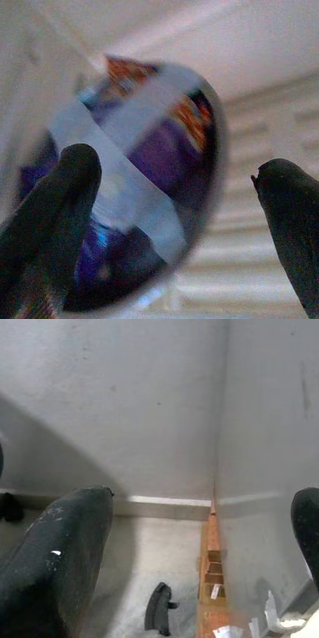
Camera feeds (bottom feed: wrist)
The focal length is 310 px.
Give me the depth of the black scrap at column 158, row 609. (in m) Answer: 0.77m
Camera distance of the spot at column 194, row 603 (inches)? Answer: 31in
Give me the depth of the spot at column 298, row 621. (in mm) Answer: 247mm
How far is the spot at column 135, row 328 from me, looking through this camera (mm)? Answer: 536mm
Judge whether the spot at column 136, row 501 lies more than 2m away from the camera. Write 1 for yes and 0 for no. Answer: 0
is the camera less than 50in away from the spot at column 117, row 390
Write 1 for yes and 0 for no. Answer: 1
